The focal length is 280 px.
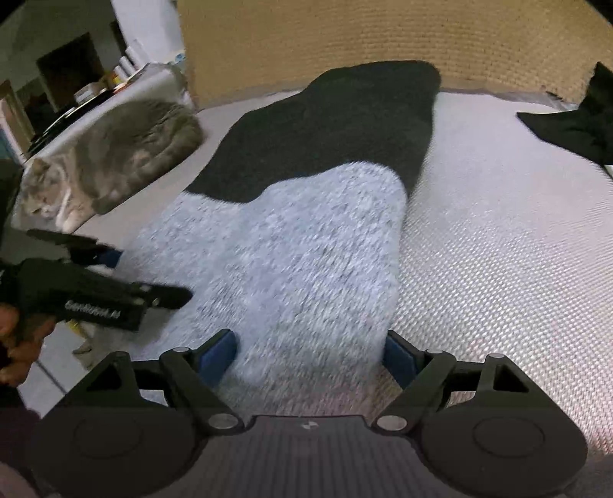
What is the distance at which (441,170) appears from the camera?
269 mm

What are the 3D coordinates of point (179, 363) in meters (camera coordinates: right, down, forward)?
(-0.042, 0.031, 0.084)

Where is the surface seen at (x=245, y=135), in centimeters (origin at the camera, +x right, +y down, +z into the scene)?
(-7.7, -16.9, 32.8)

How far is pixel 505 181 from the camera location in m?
0.234

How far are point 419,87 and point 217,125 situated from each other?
0.413m

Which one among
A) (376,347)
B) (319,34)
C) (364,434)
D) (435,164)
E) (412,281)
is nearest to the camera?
(364,434)

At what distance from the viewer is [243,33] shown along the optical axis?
1.729ft

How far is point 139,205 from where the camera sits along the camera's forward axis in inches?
14.81

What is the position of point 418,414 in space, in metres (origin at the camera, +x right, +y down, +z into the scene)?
(0.029, 0.037, 0.063)

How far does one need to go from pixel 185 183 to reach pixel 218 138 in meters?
0.148

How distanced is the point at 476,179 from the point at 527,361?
0.191 m

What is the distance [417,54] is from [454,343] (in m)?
0.551

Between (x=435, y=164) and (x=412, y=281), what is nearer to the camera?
(x=412, y=281)

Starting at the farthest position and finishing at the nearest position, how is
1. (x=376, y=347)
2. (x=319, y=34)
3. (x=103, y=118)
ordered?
(x=319, y=34), (x=103, y=118), (x=376, y=347)

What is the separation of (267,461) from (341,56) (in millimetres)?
668

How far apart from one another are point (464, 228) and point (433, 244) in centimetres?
3.5

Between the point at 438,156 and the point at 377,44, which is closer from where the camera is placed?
the point at 438,156

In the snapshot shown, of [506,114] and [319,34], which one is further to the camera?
[319,34]

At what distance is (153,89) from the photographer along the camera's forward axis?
0.579 metres

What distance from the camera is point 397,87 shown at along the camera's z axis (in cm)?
33.5

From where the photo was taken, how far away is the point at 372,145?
263 millimetres

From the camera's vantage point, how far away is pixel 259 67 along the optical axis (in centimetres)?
57.5

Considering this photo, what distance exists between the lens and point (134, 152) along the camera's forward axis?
0.390m
